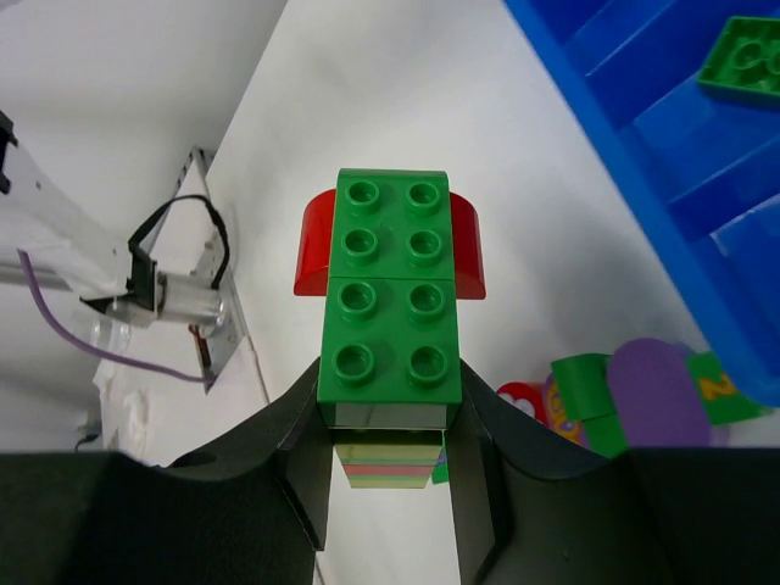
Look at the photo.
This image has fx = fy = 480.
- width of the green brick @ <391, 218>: 3.1 centimeters
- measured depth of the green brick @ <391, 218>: 12.8 centimeters
